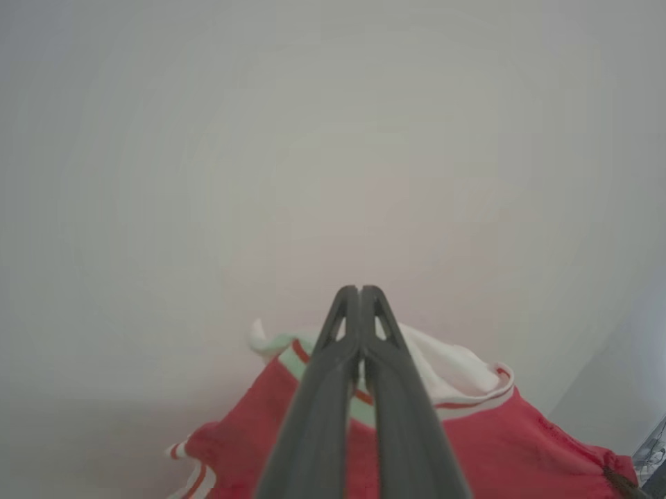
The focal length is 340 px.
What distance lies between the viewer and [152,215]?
227 millimetres

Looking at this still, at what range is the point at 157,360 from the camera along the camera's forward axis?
0.830 feet

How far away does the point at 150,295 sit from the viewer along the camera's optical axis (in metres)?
0.238

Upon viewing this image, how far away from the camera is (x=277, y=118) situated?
0.233 m

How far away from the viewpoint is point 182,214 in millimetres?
228

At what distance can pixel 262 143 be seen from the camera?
9.10 inches

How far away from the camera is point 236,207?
23.1 centimetres

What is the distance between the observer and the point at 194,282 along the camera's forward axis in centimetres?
24.0

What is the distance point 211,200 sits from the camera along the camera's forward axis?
0.748ft

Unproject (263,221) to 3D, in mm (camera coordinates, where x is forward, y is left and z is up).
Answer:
(239, 47, 20)

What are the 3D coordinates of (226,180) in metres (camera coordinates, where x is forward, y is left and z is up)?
(0.227, 0.069, 0.045)
